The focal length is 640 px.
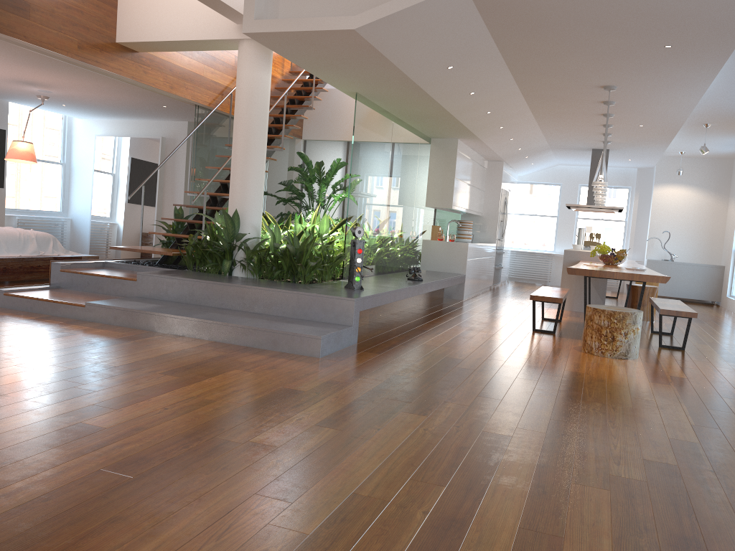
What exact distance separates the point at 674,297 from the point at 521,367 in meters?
8.56

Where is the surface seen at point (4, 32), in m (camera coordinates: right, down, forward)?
(-2.98, -2.00, 5.23)

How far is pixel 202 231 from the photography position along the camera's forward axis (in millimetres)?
6249

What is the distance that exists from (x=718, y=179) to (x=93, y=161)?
36.6 ft

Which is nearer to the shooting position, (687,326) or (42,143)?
(687,326)

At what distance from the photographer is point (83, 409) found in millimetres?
2927

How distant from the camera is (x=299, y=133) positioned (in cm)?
1033

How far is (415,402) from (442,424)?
368 millimetres

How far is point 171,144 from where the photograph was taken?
33.0ft

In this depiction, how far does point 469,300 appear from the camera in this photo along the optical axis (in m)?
9.12

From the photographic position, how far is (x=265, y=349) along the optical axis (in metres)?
4.57

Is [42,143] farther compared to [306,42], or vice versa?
[42,143]

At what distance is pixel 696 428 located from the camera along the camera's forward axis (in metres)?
3.41

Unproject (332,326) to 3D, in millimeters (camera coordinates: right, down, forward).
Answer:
(-269, 390, 4911)

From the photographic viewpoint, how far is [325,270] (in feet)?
19.5

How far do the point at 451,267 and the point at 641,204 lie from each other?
582 centimetres

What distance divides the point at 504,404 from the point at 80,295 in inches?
155

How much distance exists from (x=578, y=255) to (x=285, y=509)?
24.3 feet

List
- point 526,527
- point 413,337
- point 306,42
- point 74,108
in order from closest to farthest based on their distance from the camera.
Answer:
point 526,527, point 306,42, point 413,337, point 74,108

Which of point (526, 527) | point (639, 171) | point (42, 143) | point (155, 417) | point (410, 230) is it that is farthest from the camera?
point (639, 171)

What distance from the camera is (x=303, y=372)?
3969 mm

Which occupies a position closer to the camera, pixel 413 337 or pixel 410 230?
pixel 413 337

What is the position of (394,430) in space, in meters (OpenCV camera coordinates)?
(0.13, 0.72, 2.98)
